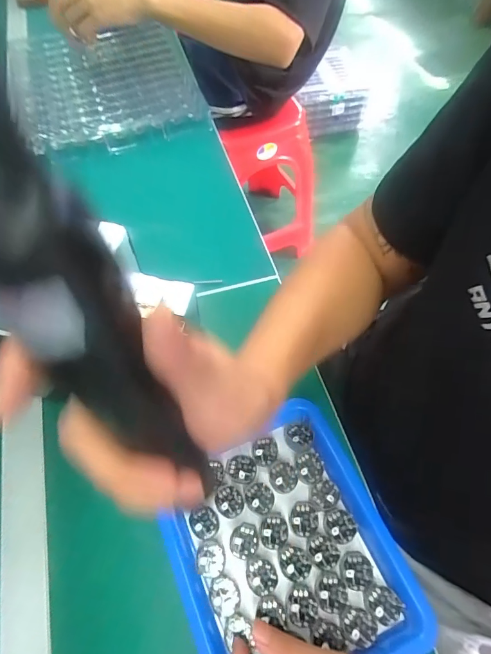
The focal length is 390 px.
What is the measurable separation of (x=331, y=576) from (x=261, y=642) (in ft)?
0.27

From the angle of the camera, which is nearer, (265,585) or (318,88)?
(265,585)

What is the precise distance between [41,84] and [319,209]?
3.834 feet

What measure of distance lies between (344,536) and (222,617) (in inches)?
4.71

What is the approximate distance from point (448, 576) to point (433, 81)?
2.54m

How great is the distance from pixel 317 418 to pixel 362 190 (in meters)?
1.61

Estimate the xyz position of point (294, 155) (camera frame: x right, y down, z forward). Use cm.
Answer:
(14.6, -51.1, 120.4)

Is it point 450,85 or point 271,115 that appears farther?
point 450,85

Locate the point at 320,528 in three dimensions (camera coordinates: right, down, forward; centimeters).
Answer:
(6.5, 17.7, 33.0)

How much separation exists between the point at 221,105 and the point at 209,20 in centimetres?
37.6

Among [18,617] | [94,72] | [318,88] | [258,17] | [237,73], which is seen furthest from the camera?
[318,88]

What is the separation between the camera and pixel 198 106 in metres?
0.69

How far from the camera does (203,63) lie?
0.94 m

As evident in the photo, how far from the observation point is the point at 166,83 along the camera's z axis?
0.72 meters

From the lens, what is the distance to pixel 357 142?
76.05 inches

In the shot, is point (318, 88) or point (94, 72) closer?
point (94, 72)

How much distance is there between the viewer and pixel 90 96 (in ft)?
2.32

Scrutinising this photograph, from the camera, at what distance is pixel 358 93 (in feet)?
6.20

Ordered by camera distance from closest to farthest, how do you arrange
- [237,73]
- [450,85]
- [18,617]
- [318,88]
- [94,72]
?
[18,617]
[94,72]
[237,73]
[318,88]
[450,85]

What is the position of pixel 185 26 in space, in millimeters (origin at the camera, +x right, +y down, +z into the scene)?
(-103, -508, 690)

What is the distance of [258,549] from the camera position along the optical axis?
321 mm

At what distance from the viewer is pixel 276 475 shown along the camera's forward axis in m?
0.35

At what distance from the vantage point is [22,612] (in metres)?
0.31
